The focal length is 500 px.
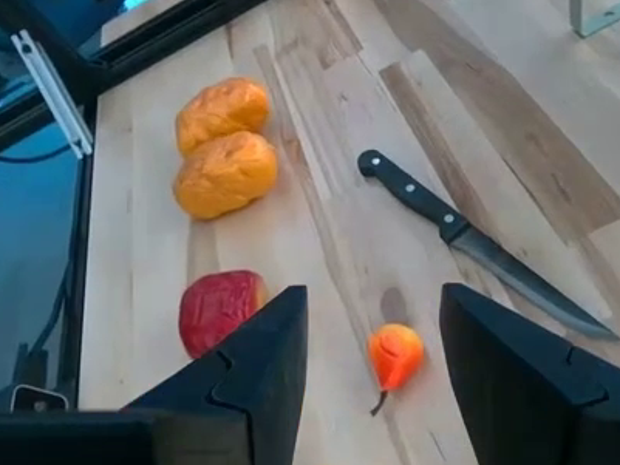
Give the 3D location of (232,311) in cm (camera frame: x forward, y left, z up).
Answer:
(30.9, 4.6, -4.8)

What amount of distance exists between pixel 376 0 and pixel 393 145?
20.6 cm

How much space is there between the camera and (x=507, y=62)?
38.6cm

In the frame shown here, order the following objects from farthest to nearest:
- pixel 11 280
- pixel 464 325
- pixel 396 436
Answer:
pixel 11 280
pixel 396 436
pixel 464 325

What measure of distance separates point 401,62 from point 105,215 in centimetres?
31.8

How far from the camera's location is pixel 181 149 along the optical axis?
17.46 inches

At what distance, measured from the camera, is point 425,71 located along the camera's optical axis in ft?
1.377

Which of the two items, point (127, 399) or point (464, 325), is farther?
point (127, 399)

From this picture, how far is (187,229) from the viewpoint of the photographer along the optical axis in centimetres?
43.9

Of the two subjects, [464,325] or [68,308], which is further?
[68,308]

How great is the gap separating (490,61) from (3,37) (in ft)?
1.729

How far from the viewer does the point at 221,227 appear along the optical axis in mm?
423

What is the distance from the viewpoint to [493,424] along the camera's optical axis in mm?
80

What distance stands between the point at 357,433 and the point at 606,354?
0.141m

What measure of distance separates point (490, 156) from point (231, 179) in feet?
0.639

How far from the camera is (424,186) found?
1.131ft

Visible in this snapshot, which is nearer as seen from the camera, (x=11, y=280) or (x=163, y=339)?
(x=163, y=339)

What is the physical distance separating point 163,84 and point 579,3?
1.452ft

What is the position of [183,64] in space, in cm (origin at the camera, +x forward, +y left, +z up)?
(59.8, 15.1, 20.2)

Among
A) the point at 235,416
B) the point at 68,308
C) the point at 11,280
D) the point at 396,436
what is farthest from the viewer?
the point at 11,280

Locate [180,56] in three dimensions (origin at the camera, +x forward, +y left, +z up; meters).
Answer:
(0.612, 0.158, 0.216)

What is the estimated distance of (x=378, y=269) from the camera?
0.338m

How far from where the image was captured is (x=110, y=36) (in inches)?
28.28
